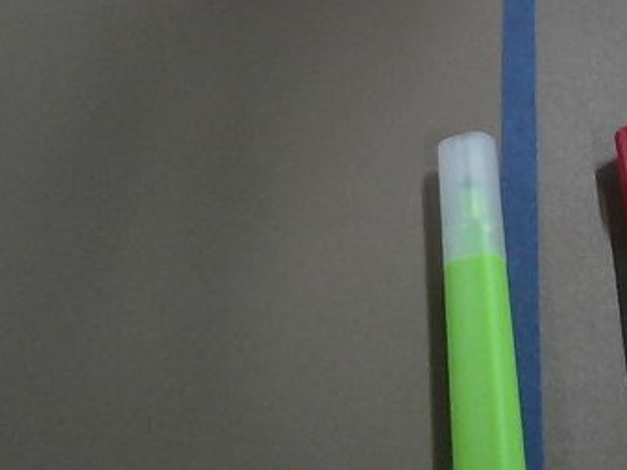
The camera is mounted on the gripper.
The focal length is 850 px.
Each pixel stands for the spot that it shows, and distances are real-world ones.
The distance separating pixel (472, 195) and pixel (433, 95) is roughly 4.4 cm.
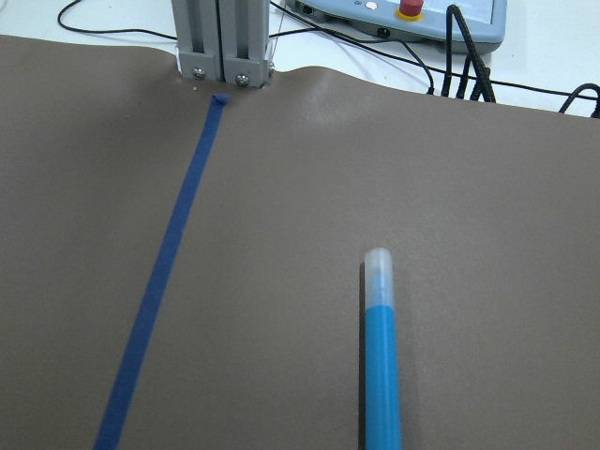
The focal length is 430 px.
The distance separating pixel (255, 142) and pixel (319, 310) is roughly 13.2 cm.
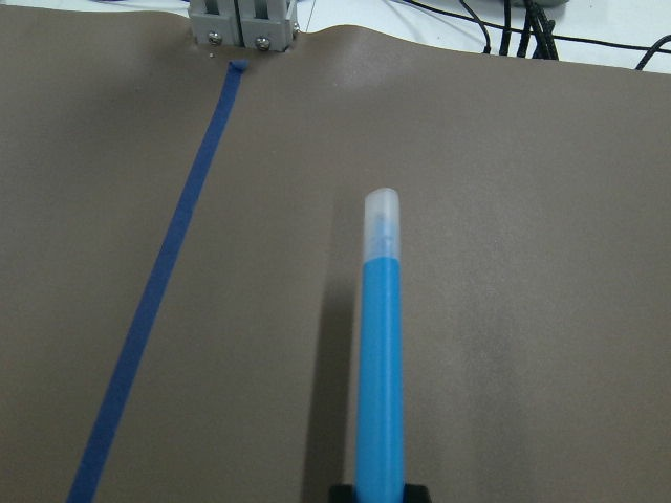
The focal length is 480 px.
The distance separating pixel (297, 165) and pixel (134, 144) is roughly 9.9 cm.
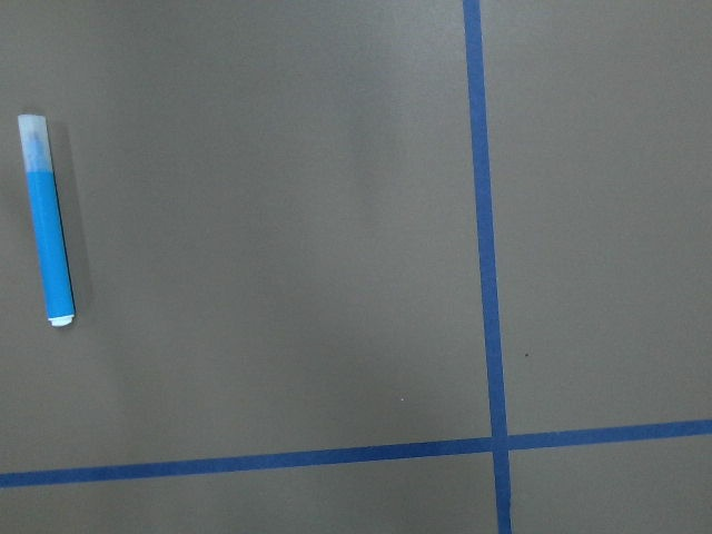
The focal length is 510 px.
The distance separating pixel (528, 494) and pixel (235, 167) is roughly 28.7 cm.
